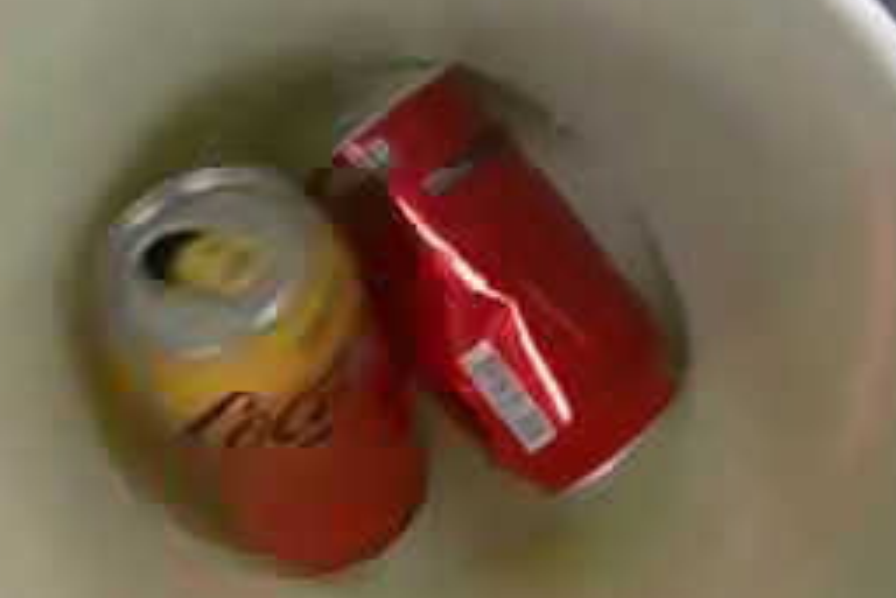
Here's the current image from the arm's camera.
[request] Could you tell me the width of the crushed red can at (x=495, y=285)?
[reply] 61 mm
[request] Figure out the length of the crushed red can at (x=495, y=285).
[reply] 118 mm
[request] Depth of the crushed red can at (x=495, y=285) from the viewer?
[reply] 380 mm
